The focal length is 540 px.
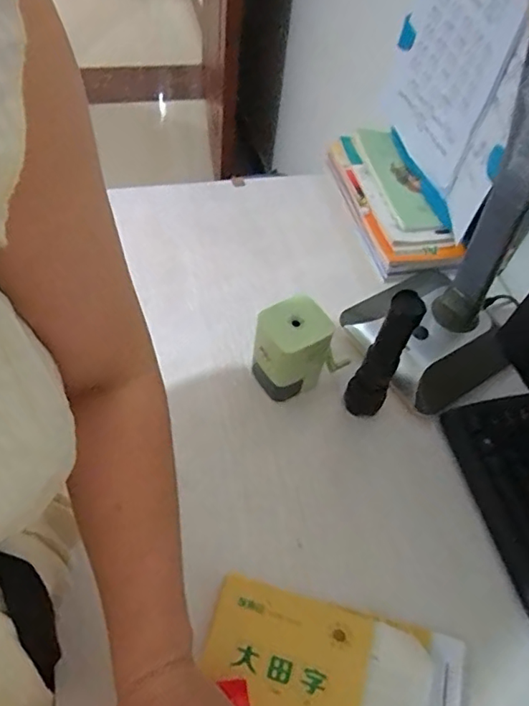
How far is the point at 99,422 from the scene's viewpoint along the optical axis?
33.2cm

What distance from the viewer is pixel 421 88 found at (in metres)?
0.714

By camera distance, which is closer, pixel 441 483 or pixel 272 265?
pixel 441 483

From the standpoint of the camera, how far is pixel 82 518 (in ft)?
1.155

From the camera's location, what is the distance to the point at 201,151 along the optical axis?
85.90 inches

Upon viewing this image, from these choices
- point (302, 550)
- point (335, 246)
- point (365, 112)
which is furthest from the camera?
point (365, 112)

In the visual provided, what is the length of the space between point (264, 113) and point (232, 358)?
1334 mm

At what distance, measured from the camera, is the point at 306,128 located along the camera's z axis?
4.402 feet

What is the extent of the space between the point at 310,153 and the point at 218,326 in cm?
86.7

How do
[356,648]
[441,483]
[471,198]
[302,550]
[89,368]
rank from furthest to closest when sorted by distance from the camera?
1. [471,198]
2. [441,483]
3. [302,550]
4. [356,648]
5. [89,368]

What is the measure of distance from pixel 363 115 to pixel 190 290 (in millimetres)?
541

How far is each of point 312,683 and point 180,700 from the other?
0.149m

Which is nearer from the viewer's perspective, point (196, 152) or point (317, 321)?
point (317, 321)

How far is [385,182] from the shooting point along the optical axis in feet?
2.483

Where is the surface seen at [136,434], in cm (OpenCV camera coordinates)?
(-8.1, 5.2, 34.4)

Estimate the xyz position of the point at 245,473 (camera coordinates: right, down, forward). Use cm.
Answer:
(-2.0, 12.4, 55.7)

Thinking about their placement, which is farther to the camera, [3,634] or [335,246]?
[335,246]

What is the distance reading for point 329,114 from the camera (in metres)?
1.188

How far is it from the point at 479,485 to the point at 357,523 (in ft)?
0.446

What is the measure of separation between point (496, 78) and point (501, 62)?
0.018 m

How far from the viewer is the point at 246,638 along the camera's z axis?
1.462 ft

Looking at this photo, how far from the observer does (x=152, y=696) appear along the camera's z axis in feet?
1.073

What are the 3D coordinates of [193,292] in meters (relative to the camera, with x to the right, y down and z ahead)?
(-0.089, -0.076, 0.682)
